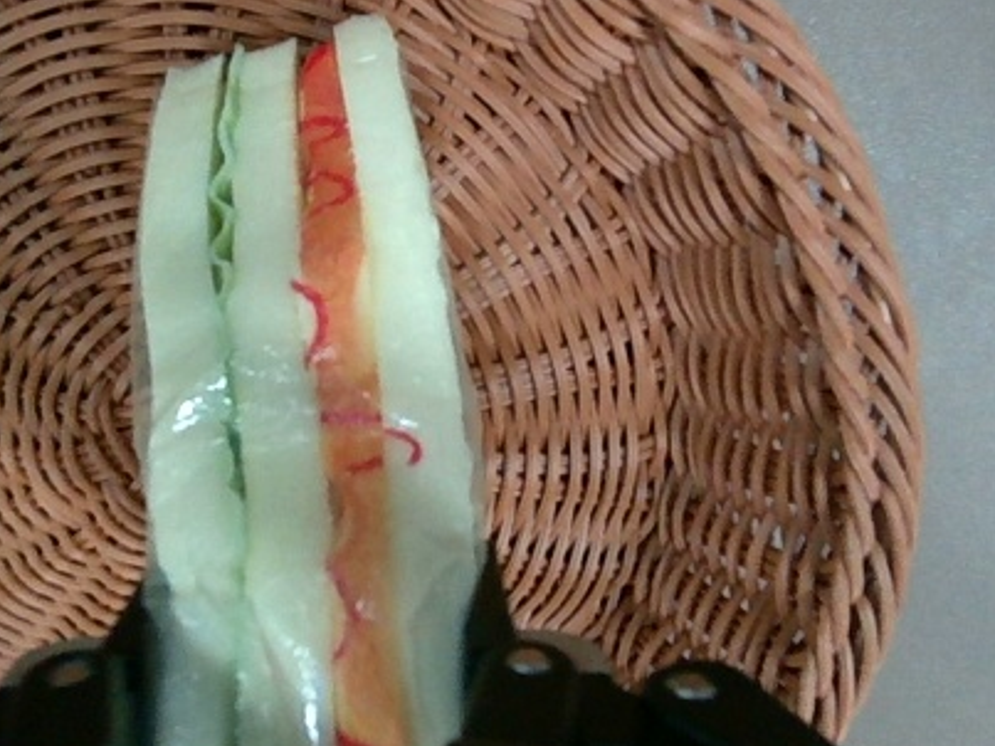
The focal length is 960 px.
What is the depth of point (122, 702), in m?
0.113
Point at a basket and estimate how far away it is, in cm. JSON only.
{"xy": [699, 292], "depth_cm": 20.1}
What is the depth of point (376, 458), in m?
0.140
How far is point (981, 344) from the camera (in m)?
0.232
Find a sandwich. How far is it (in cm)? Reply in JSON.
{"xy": [309, 389], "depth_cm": 14.1}
